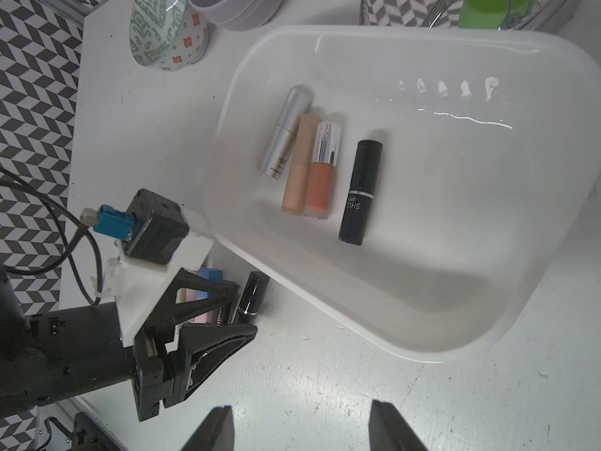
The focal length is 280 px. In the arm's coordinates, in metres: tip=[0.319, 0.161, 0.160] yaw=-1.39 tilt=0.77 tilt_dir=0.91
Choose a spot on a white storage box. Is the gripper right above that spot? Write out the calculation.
White storage box: at (512, 219)
Spot straight below the gripper: (392, 340)
Gap right in the picture ~ 0.077 m
Gap up in the picture ~ 0.081 m
Picture right, in the arm's axes = (cos(yaw), sin(yaw)) = (cos(-1.39), sin(-1.39)) = (0.180, -0.984)
Picture up, in the arm's axes = (-sin(yaw), cos(yaw)) = (0.984, 0.180)
Move = gap right * picture right + gap up * picture up = 0.077 * (0.180, -0.984) + 0.081 * (0.984, 0.180) = (0.094, -0.061) m
Target = tip + move = (0.319, 0.161) + (0.094, -0.061) = (0.413, 0.100) m
Length of the move = sqrt(0.094**2 + (-0.061)**2) = 0.112 m
Lined up (within 0.02 m)? 0.112 >= 0.02, so no
